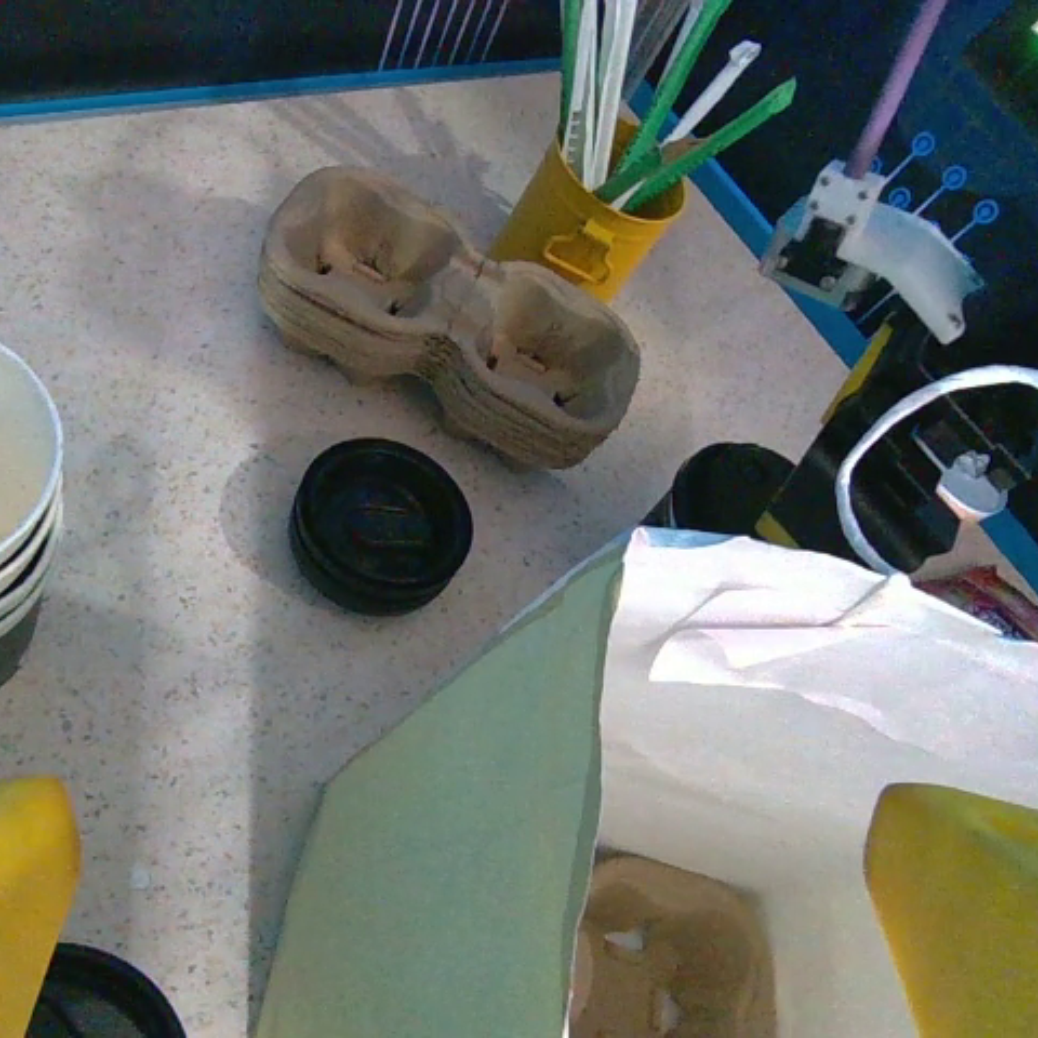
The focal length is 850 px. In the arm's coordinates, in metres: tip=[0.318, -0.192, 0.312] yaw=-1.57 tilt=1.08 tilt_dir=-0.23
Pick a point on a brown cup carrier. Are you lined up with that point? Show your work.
Brown cup carrier: at (673, 976)
Where the gripper would land if it went straight down: (176, 979)
Gap right in the picture ≈ 0.228 m
Gap up in the picture ≈ 0.008 m
Picture right, in the arm's axes = (cos(yaw), sin(yaw)) = (cos(-1.57), sin(-1.57)) = (0.001, -1.000)
Picture up, in the arm's axes = (-sin(yaw), cos(yaw)) = (1.000, 0.001)
Move = gap right × picture right + gap up × picture up = 0.228 × (0.001, -1.000) + 0.008 × (1.000, 0.001) = (0.008, -0.228) m
Goal = tip + move = (0.318, -0.192) + (0.008, -0.228) = (0.326, -0.420) m
Distance to move = √(0.008² + (-0.228)²) = 0.228 m
Lined up (within 0.02 m)? 0.228 ≥ 0.02, so no
